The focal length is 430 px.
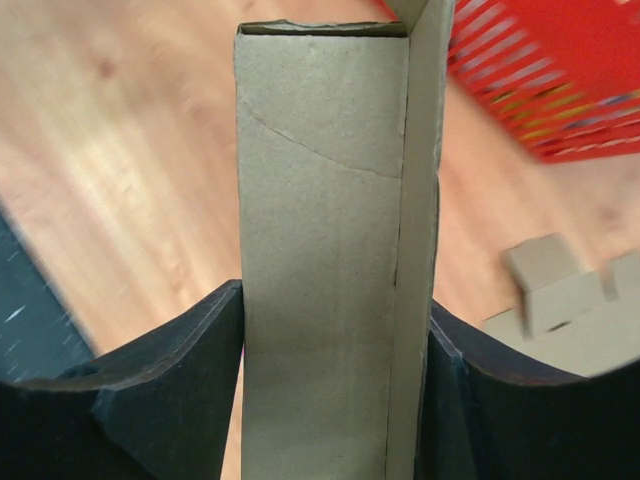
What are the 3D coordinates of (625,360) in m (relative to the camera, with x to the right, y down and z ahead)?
(0.361, 0.142, 0.505)

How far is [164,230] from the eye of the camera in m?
0.343

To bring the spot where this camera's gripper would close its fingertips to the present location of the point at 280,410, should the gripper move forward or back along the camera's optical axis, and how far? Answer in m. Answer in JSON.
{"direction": "back", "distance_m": 0.021}

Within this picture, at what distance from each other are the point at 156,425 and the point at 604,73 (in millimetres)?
419

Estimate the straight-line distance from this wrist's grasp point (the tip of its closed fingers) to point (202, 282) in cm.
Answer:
22.2

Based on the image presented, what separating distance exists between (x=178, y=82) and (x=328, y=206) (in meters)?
0.291

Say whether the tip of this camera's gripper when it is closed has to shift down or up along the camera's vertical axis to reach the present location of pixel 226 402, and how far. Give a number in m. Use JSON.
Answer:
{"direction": "down", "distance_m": 0.027}

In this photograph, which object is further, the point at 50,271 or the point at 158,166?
the point at 158,166

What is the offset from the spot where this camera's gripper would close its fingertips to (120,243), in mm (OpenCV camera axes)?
(-148, -14, 182)

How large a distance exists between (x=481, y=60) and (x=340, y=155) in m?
0.396

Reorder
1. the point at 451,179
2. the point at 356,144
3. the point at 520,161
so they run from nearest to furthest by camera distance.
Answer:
the point at 356,144 < the point at 451,179 < the point at 520,161

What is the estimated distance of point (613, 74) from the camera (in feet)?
1.137

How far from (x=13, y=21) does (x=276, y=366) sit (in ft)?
1.147

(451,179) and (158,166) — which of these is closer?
(158,166)

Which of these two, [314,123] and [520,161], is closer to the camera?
[314,123]

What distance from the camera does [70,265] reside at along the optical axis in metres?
0.319

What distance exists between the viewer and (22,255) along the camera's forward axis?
308 millimetres

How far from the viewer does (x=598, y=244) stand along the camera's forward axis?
19.88 inches

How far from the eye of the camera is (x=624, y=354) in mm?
506

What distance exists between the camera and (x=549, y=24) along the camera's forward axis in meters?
0.345

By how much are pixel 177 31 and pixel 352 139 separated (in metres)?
0.310

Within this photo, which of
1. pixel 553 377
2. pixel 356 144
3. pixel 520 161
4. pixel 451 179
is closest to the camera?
pixel 553 377

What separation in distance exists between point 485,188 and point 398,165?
0.374m

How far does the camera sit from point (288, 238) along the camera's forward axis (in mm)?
120

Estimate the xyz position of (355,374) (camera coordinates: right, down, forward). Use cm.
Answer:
(1.0, 3.9, 12.4)

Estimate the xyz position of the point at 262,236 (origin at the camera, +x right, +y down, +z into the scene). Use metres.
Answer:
(-0.016, -0.001, 0.121)

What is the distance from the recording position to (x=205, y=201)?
14.00 inches
